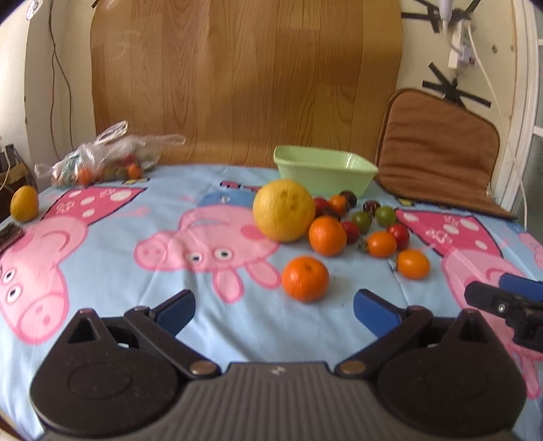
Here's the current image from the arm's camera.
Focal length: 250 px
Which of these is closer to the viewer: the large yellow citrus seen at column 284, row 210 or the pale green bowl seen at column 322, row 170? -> the large yellow citrus
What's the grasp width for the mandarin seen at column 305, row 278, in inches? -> 1.5 in
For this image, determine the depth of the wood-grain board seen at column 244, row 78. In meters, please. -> 0.458 m
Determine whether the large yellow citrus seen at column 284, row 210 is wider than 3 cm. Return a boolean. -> true
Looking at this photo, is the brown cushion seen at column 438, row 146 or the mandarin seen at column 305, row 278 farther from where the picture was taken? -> the brown cushion
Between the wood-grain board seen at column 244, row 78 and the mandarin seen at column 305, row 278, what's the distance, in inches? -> 18.0 in
